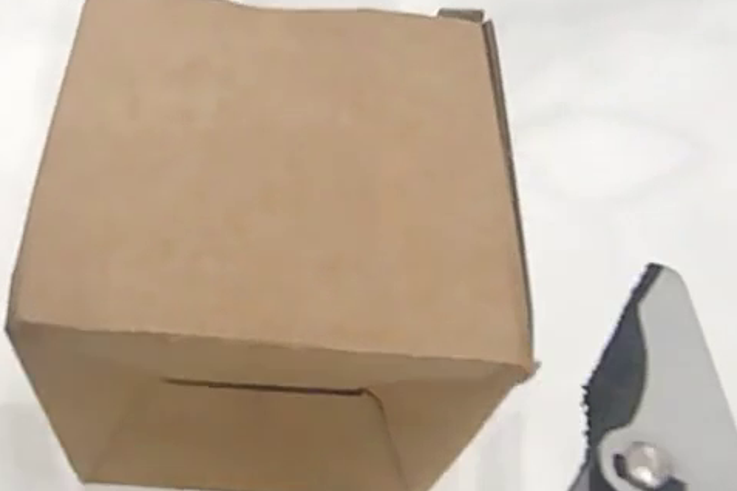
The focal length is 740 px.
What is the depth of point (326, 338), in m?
0.107
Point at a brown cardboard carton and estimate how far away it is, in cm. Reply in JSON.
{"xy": [269, 278], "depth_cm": 10.9}
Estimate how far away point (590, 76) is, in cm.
26.5
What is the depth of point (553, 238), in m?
0.222
